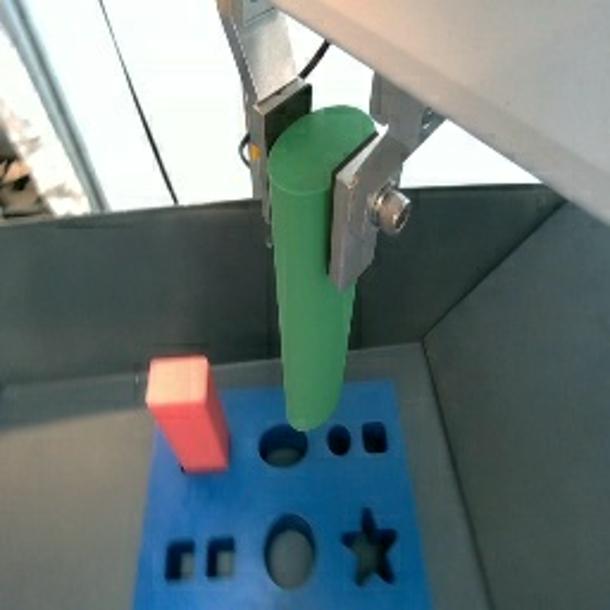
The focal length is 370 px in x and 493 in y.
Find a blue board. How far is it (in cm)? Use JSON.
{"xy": [206, 537], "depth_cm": 30.5}
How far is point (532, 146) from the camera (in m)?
0.067
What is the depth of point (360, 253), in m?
0.130
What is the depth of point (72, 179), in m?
0.358
